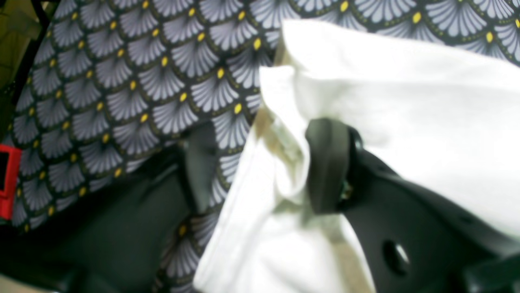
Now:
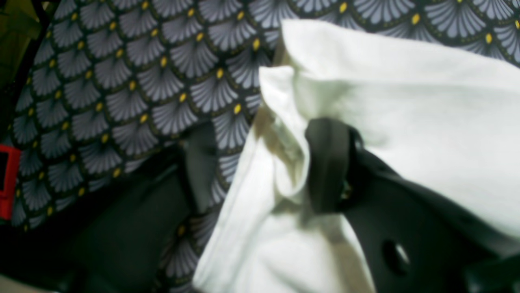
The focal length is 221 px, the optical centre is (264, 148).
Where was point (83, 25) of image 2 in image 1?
[83, 25]
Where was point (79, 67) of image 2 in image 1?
[80, 67]
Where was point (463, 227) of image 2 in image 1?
on the gripper
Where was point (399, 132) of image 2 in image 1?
[401, 131]
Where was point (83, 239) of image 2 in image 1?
on the gripper
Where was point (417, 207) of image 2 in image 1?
on the gripper
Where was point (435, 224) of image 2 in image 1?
on the gripper
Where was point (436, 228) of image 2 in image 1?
on the gripper
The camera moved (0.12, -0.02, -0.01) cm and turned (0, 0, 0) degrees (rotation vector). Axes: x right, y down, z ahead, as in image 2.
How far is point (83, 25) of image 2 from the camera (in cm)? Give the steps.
In image 1: (83, 25)
Lens distortion: small
Without the rotation = (83, 25) rotated by (0, 0, 0) degrees = (83, 25)
Disparity in x = 83 - 83 = 0 px, too small to triangulate
Depth ≈ 15.7 cm
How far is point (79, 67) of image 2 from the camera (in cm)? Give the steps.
In image 1: (80, 67)
Lens distortion: small
Without the rotation = (80, 67) rotated by (0, 0, 0) degrees = (80, 67)
Disparity in x = 80 - 79 = 1 px, too small to triangulate
Depth ≈ 15.5 cm
